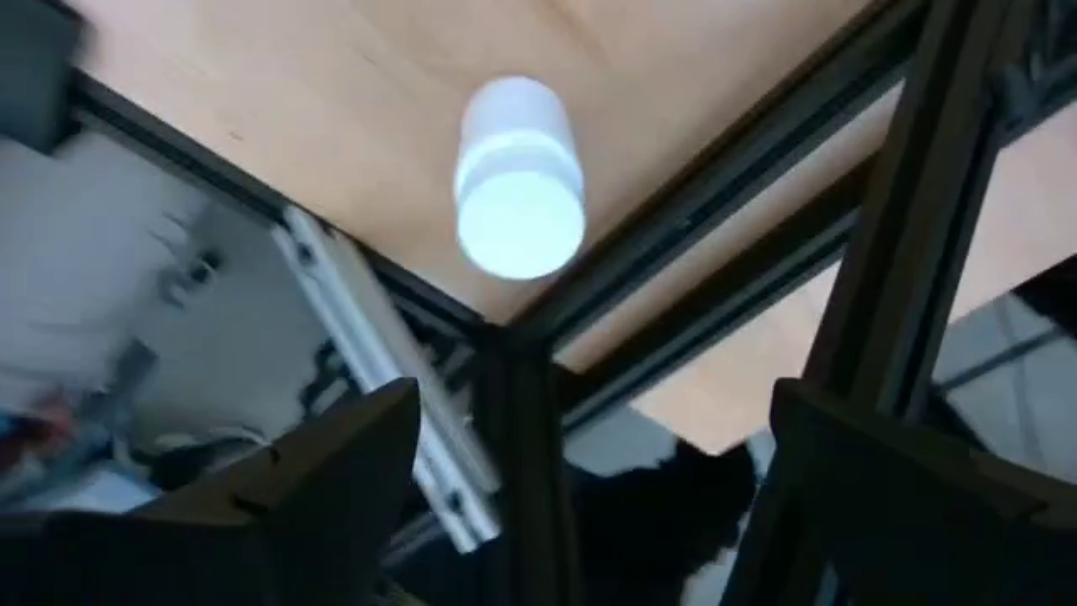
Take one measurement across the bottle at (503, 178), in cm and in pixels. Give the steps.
Real span ≈ 4.1 cm
Endpoints: (453, 178), (583, 178)
Apparent span = 583 − 453 = 130 px
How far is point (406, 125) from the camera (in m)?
0.21
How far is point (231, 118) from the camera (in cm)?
20.3
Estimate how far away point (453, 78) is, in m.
0.20
